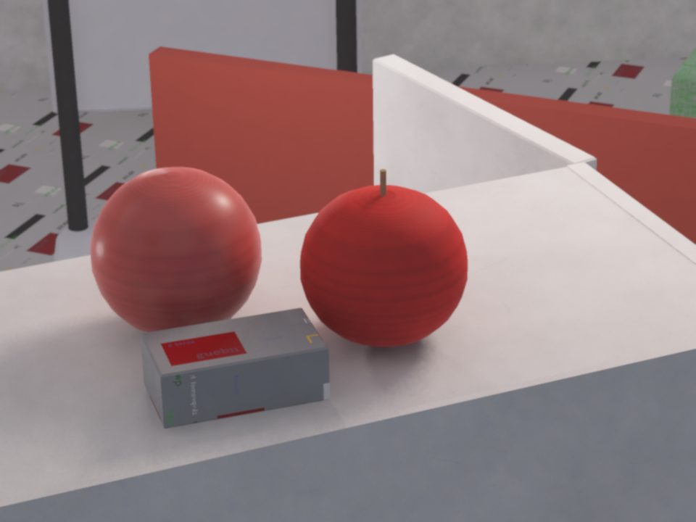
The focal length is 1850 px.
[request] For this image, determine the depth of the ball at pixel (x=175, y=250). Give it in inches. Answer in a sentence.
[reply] The ball at pixel (x=175, y=250) lies at roughly 27.2 inches from the camera.
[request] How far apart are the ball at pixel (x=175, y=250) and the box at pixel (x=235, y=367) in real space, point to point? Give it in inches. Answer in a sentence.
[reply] The 3D distance between the ball at pixel (x=175, y=250) and the box at pixel (x=235, y=367) comes to 2.1 inches.
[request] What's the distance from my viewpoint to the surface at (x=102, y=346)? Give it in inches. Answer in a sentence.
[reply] Measured from the camera, the surface at (x=102, y=346) is 28.6 inches away.
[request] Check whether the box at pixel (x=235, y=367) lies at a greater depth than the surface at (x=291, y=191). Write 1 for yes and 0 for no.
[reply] 0
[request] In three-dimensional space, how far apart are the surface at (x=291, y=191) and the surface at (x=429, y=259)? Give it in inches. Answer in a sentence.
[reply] The 3D distance between the surface at (x=291, y=191) and the surface at (x=429, y=259) comes to 32.4 inches.
